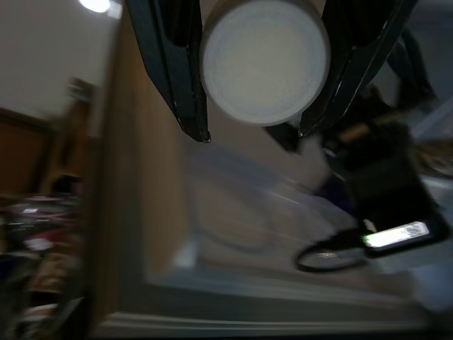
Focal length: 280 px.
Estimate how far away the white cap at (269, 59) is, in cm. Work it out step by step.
Physical size ≈ 3.6 cm
Endpoints: (201, 45), (327, 72)
Apparent size = √((327 - 201)² + (72 - 45)²) = 129 px
Distance = focal length × physical size / apparent size = 280 × 3.6 / 129 = 7.8 cm
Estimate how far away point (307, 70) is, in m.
0.078
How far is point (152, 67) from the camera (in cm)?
7.5
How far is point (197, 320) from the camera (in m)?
0.197
